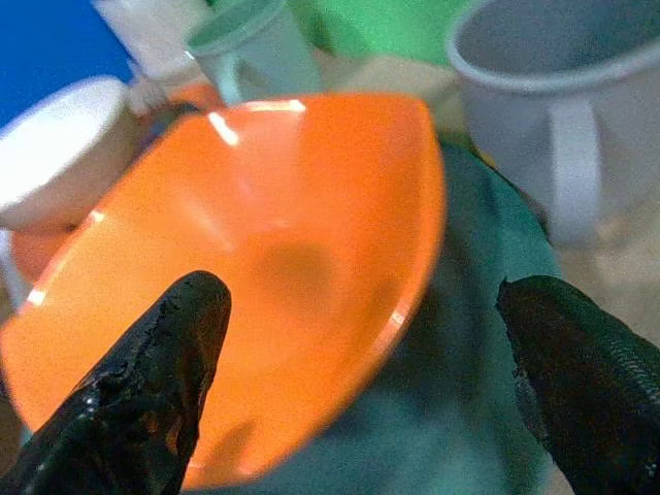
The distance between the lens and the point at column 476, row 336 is 14.3 cm.
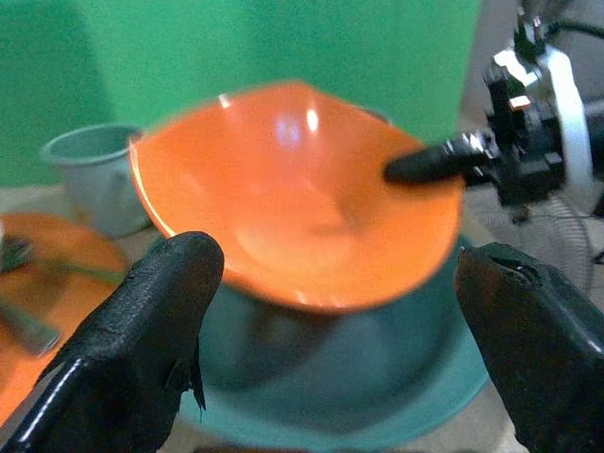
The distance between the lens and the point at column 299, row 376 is 21.5 cm.
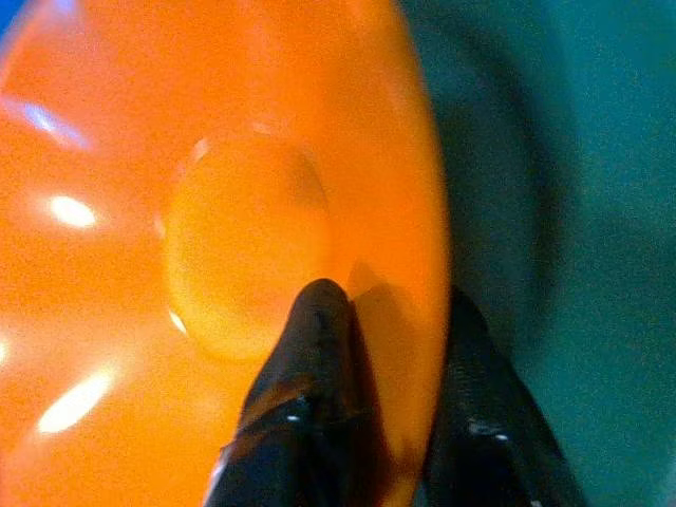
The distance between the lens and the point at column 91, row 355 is 16.4 cm.
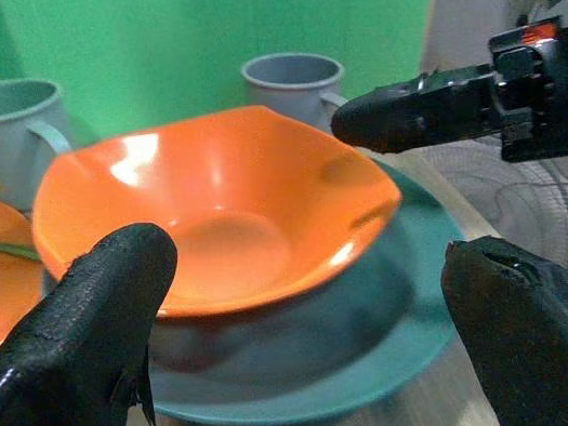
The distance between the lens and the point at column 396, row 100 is 19.4 cm.
